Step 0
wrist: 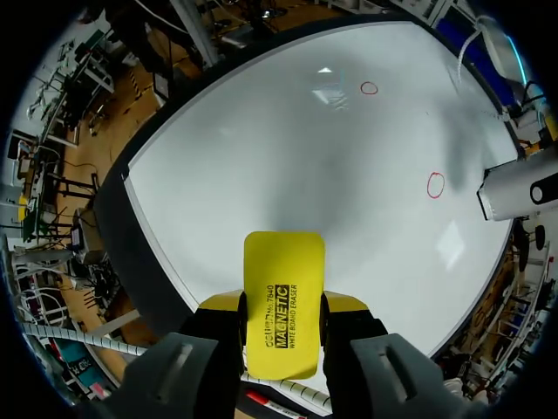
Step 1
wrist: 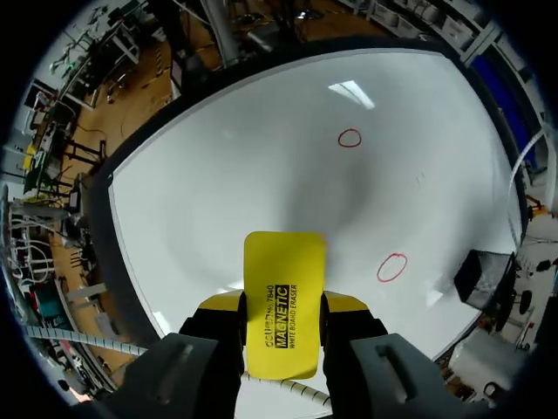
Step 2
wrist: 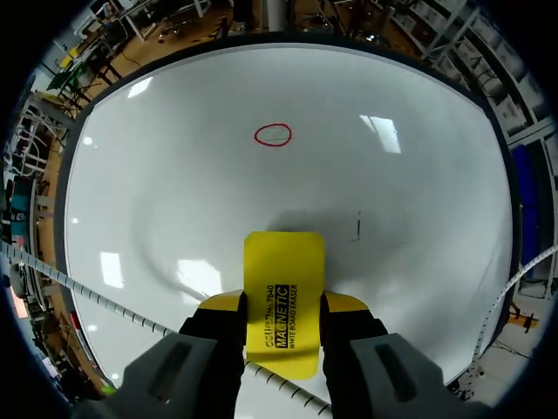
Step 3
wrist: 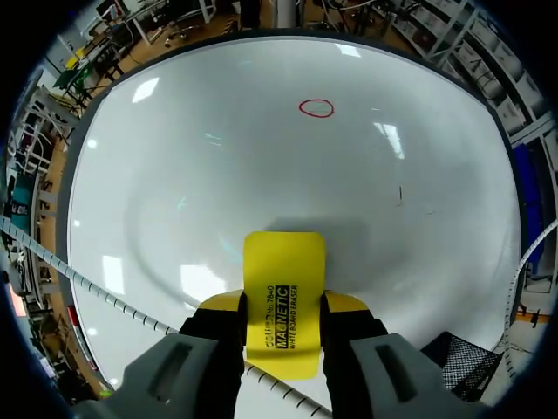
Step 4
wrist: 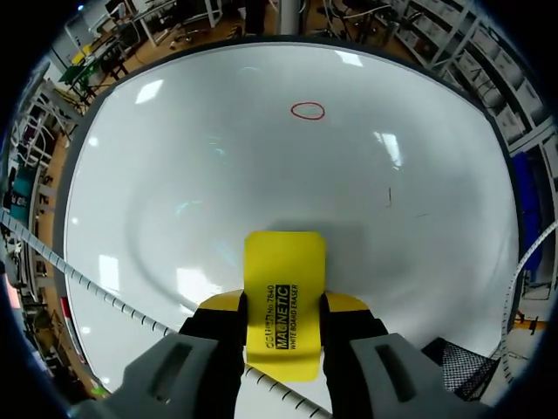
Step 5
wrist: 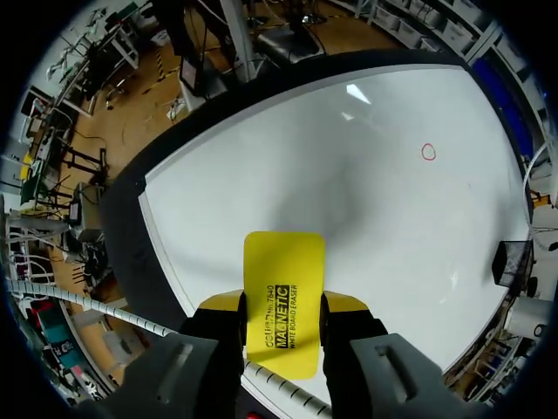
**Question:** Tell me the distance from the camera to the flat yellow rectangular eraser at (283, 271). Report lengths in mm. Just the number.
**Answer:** 97

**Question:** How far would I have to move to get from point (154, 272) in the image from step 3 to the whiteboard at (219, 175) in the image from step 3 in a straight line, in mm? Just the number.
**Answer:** 105

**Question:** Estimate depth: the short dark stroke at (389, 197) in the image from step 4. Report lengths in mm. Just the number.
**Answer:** 140

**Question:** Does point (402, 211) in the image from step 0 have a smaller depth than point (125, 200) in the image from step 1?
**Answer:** Yes

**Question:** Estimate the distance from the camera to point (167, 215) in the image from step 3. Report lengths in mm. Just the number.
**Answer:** 136

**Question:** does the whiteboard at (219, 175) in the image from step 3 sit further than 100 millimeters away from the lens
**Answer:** Yes

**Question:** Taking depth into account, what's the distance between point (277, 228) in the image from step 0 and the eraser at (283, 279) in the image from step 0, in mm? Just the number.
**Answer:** 104

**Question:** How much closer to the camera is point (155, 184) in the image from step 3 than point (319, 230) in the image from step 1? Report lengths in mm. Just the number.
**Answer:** 60

